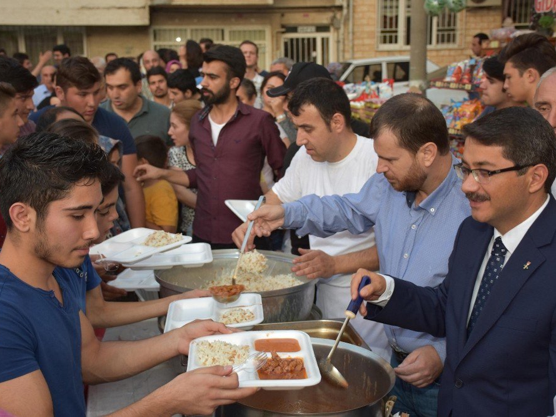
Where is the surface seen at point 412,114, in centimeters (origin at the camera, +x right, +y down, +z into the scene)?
(55, -39, 224)

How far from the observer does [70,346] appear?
1638 millimetres

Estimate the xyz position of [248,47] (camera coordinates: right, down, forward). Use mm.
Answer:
(-430, -2360, 7951)

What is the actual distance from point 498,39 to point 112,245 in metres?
7.58

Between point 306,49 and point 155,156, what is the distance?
15.0m

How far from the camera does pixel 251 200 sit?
351cm

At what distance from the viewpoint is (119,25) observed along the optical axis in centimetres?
1750

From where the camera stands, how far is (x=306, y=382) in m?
1.56

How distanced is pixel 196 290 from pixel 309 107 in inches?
49.4

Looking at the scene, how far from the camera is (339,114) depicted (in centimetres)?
301

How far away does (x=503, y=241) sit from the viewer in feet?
6.00

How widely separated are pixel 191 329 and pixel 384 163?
105cm

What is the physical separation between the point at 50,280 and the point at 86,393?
74 cm

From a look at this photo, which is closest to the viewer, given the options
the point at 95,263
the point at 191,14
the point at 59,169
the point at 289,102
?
the point at 59,169

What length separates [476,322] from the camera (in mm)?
1788

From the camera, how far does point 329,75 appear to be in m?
4.14

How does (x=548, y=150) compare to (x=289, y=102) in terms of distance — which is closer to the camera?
(x=548, y=150)

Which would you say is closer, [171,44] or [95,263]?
[95,263]

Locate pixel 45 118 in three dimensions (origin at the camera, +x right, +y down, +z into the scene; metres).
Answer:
(-1.46, -0.57, 3.41)

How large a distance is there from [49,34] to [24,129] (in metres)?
15.4

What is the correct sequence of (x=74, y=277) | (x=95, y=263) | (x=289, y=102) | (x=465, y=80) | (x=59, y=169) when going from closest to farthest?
(x=59, y=169)
(x=74, y=277)
(x=95, y=263)
(x=289, y=102)
(x=465, y=80)

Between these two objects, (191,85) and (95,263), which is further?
(191,85)

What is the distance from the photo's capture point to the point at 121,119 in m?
4.22
